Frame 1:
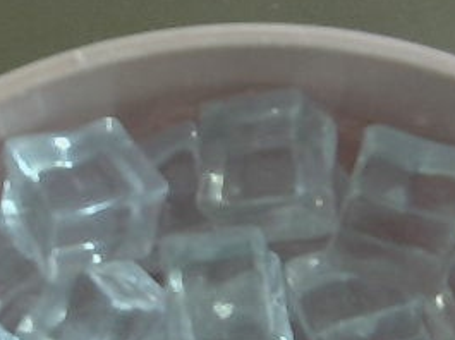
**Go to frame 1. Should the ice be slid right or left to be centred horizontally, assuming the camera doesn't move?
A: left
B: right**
B

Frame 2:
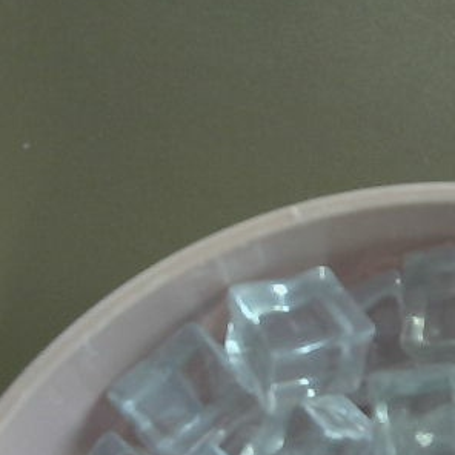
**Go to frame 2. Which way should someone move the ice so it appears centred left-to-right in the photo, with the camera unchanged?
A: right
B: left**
B

